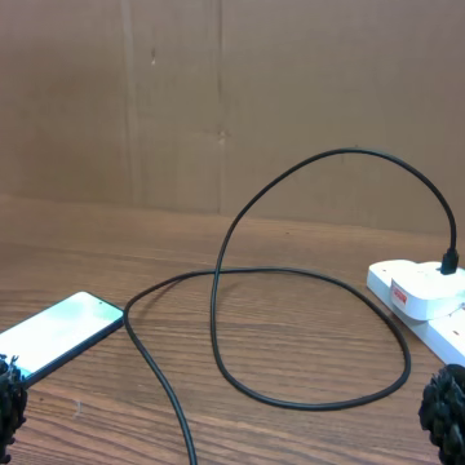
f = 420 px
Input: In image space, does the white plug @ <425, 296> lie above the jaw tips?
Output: Yes.
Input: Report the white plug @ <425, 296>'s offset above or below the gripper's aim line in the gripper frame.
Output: Move 13.3cm down.
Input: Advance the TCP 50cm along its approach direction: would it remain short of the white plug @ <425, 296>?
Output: no
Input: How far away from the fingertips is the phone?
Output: That's about 34.1cm.
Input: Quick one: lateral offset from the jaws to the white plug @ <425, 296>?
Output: Looks like 16.6cm right.
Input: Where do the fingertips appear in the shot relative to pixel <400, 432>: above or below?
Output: The fingertips appear above pixel <400, 432> in the shot.
